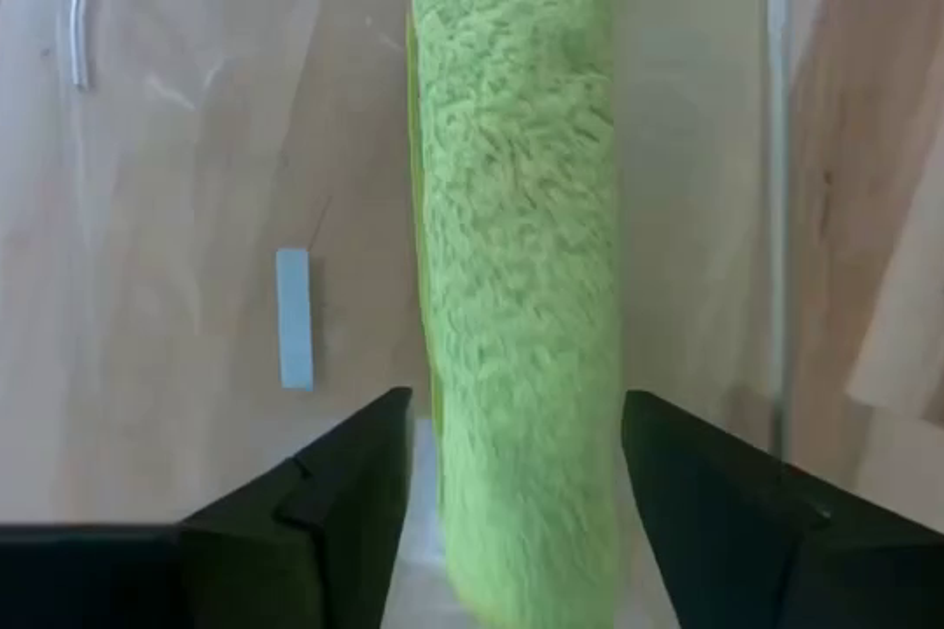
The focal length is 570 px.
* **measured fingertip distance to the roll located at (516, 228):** 0.039 m
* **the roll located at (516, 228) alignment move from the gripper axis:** 0.002 m to the left, 0.033 m up
